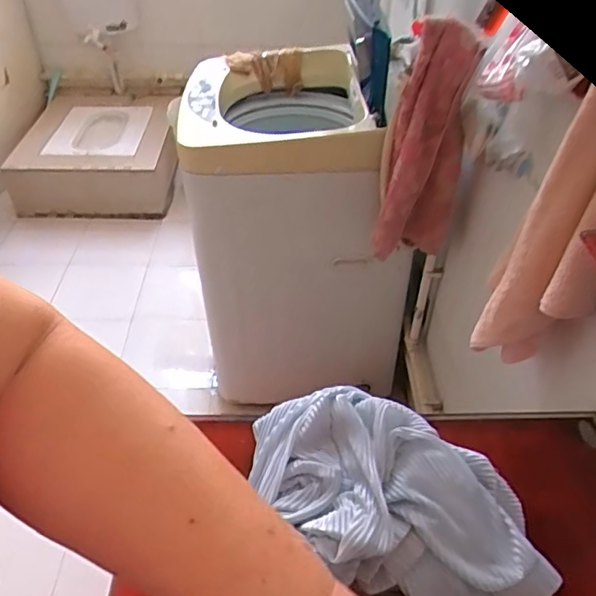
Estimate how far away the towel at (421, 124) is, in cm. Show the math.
Opposite edges: (431, 17), (385, 259)
Real size ≈ 40.7 cm
Size in the image = √((431 - 385)² + (259 - 17)²) = 246 px
Focal length ≈ 540 px
Depth = focal length × real size / size in the image = 540 × 40.7 / 246 = 89.3 cm
